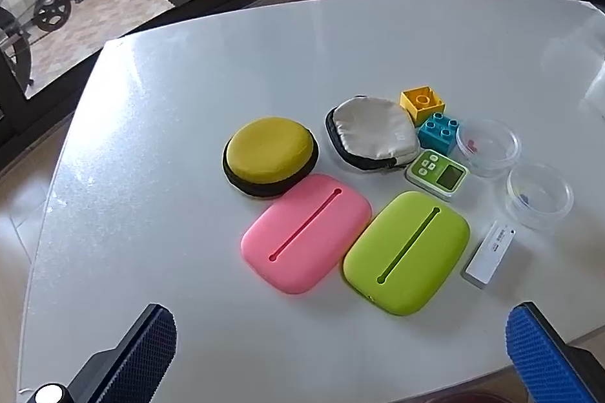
Prompt: From this photo, how wide is the round yellow zip case? Reply in plain English.
Response: Maybe 3.0 inches.

Prompt: How far back from the lens is the pink pouch? Reply in plain English.
Response: 11.2 inches or so.

Prompt: What distance is the green timer from the camera at? Reply in plain English.
Response: Roughly 13.1 inches from the viewpoint.

Prompt: Taking depth into account, what's the distance between the round yellow zip case at pixel (x=271, y=154) and the green timer at pixel (x=432, y=171)? Reply in plain English.
Response: 5.4 inches

